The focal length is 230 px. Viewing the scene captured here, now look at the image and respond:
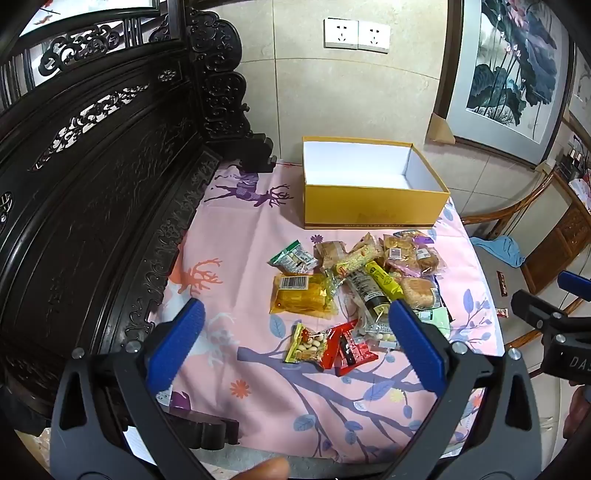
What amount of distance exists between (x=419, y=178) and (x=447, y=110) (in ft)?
0.79

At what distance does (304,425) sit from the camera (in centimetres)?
24.7

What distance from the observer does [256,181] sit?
62.8cm

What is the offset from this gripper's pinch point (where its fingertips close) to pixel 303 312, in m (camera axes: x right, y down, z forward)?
(0.015, 0.099, 0.246)

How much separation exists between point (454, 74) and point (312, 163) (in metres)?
0.51

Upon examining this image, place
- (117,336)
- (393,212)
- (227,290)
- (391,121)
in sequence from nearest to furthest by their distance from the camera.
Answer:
(117,336), (227,290), (393,212), (391,121)

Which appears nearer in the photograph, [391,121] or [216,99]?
[216,99]

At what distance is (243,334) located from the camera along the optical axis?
13.68 inches

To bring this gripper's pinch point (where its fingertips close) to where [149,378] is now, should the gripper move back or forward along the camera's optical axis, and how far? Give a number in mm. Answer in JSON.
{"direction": "back", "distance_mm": 75}

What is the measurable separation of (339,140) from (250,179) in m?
0.28

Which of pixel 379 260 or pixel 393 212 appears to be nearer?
pixel 379 260

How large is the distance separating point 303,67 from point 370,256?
1.656 feet

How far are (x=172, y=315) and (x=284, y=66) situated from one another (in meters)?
0.64

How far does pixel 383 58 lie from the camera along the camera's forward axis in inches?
16.99

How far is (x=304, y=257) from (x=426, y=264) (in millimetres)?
252

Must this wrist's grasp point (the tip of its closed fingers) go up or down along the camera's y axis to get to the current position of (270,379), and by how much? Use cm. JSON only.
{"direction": "down", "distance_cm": 18.6}

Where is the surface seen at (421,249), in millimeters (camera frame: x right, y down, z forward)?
(268, 30, 428)

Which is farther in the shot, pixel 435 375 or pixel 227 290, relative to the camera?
pixel 227 290

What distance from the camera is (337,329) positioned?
0.34 metres

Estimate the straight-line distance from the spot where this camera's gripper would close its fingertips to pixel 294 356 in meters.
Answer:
0.24

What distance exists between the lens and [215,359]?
0.32 metres

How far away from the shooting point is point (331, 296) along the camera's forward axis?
369 millimetres

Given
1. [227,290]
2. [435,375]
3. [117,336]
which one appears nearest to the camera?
[435,375]

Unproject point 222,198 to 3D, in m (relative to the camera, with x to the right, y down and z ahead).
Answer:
(-0.194, -0.098, 0.582)

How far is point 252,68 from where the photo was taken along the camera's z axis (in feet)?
1.59

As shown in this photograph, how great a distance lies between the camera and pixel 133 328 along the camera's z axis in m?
0.27

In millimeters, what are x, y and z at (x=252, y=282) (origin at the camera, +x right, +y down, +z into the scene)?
(-81, 89, 418)
